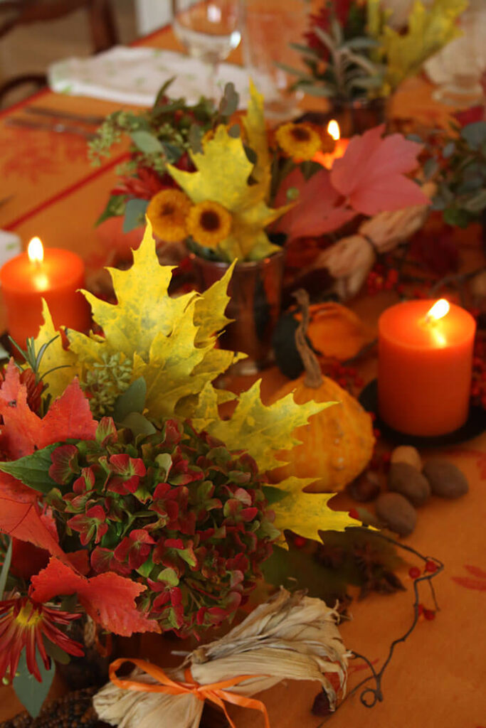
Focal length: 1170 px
[request] What gripper opening do I need for the orange pillar candle seen at 425,367 (millimetres)? Digits only.
[reply] 72
[request] How far back from the lens is the metal vase seen at 247,304 (millimetres)? Digits only.
[reply] 971
[request] Measure the metal vase seen at 247,304 to the dried corn husk seen at 368,244, straight line. Measure in millimetres. Digits only.
[reply] 150
[request] What is the longest dimension of the small gourd seen at 327,428 (millimetres)? Digits only.
[reply] 149
[request] Measure the orange pillar candle seen at 425,367 for me, longest side. Measure in millimetres. Digits only.
[reply] 104
[request] Which has more distance from the camera: the white napkin seen at 141,77 or the orange pillar candle seen at 425,367?
[reply] white napkin
[request] what is distance of the small gourd seen at 327,428 to the camera
Measure in millimetres. Digits only.
[reply] 856
